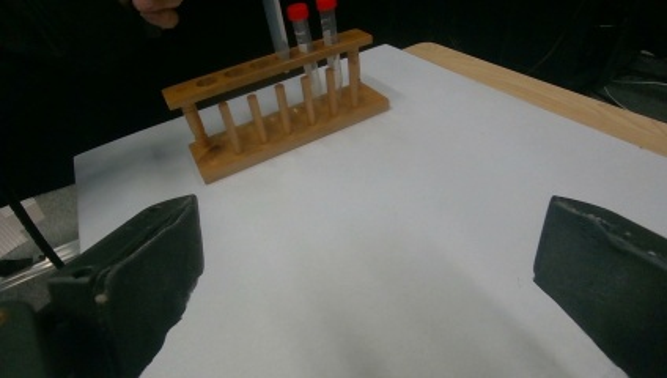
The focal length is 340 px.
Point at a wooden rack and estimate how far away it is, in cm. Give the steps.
Location: (228, 151)
Endpoints: (194, 133), (360, 64)
Size in the image = √((360 − 194)² + (133 − 64)²) = 180 px
Real size ≈ 21.0 cm
Depth = focal length × real size / size in the image = 340 × 21.0 / 180 = 39.7 cm
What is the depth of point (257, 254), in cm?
28.8
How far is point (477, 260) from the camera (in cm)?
26.0
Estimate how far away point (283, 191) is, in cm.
34.2
